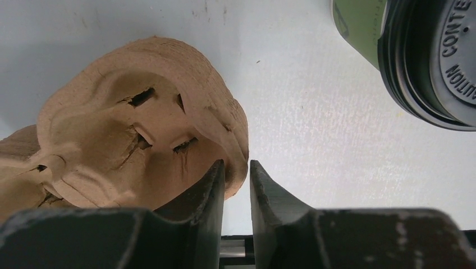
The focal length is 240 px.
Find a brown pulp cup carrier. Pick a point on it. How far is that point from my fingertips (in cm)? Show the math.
Where the fingertips would meet: at (236, 164), depth ≈ 14.9 cm
Brown pulp cup carrier: at (142, 120), depth ≈ 17.3 cm
Forward = object depth - fingertip depth = 17.3 - 14.9 = 2.4 cm
Right of the fingertips ≈ -6.8 cm
Down from the fingertips ≈ -2.8 cm
Distance = √(forward² + right² + down²) = √(2.4² + (-6.8)² + (-2.8)²) = 7.7 cm
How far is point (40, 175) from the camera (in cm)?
19.4
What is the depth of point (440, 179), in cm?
25.9
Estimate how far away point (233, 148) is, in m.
0.14
